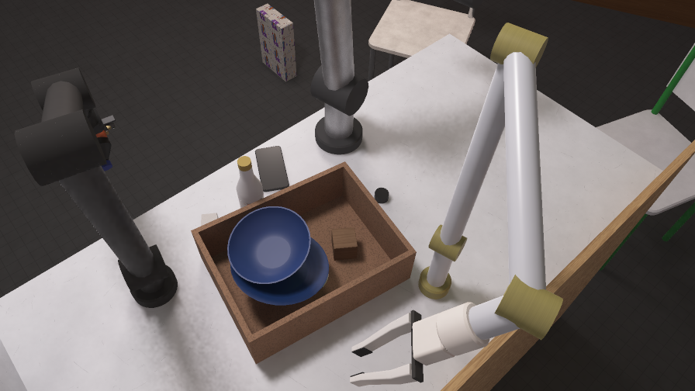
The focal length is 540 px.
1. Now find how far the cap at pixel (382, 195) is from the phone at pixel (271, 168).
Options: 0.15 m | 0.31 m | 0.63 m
0.31 m
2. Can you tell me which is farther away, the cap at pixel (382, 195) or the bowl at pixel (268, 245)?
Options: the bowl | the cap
the cap
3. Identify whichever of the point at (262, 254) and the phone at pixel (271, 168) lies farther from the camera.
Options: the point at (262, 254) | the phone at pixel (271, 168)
the phone at pixel (271, 168)
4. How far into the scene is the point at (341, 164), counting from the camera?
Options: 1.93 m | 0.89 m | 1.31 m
1.31 m
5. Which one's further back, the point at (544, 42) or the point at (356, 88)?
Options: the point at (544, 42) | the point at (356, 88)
the point at (356, 88)
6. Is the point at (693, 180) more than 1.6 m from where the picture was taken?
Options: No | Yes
Yes
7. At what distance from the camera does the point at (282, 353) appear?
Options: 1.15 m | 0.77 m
1.15 m
